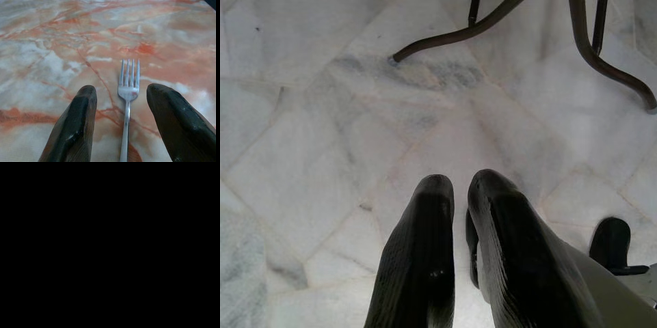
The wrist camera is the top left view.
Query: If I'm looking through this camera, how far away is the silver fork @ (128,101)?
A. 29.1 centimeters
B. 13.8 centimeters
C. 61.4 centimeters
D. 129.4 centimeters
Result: B. 13.8 centimeters
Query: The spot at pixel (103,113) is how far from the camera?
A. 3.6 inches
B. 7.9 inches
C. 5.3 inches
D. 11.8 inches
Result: C. 5.3 inches
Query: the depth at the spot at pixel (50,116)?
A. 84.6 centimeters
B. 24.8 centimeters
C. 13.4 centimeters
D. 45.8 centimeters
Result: C. 13.4 centimeters
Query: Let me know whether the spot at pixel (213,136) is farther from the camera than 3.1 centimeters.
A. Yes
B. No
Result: A. Yes
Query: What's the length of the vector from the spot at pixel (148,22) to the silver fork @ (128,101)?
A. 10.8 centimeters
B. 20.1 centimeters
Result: B. 20.1 centimeters
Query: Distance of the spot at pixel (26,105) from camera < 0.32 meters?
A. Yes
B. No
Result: A. Yes
